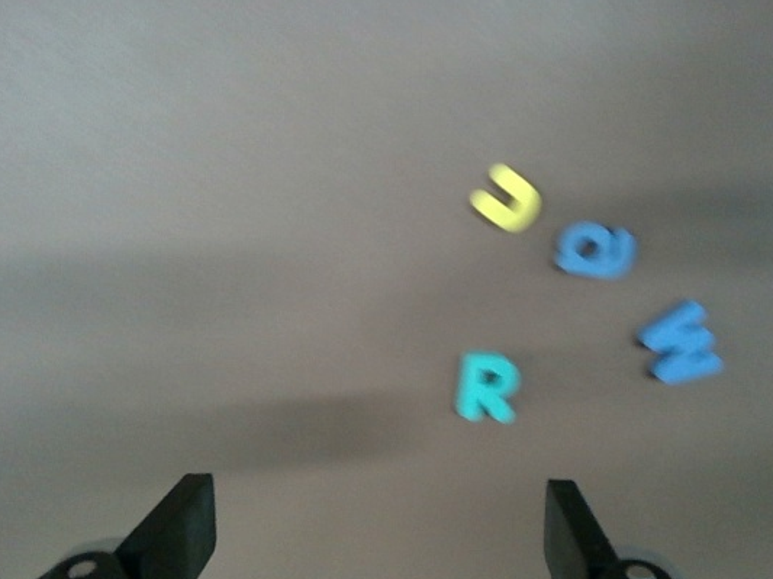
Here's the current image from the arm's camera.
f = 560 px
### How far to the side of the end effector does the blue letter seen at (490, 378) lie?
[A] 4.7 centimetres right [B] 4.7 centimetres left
[A] 4.7 centimetres right

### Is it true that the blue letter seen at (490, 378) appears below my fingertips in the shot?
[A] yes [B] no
[B] no

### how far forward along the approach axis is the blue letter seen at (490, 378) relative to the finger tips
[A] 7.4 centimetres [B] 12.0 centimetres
[B] 12.0 centimetres

